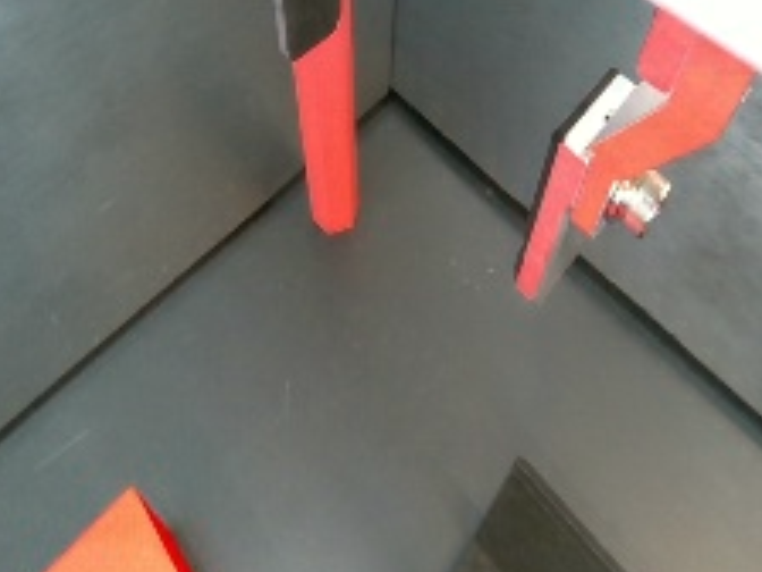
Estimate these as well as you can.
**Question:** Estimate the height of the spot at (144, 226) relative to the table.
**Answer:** Measured up from the table, the spot at (144, 226) is at 3 centimeters.

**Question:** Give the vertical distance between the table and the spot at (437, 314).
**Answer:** The spot at (437, 314) is 0 centimeters above the table.

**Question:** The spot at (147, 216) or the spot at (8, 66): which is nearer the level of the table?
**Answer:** Of the spot at (147, 216) and the spot at (8, 66), the spot at (147, 216) is lower.

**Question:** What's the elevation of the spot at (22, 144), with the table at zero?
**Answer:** The spot at (22, 144) is 8 centimeters above the table.

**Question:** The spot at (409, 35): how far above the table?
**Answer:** Measured up from the table, the spot at (409, 35) is at 3 centimeters.

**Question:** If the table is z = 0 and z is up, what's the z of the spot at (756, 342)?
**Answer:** The spot at (756, 342) is 3 centimeters above the table.

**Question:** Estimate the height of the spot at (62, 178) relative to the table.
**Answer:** Measured up from the table, the spot at (62, 178) is at 6 centimeters.

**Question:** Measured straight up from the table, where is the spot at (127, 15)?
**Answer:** The spot at (127, 15) is 10 centimeters above the table.

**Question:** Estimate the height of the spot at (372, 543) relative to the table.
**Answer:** The spot at (372, 543) is 0 centimeters above the table.

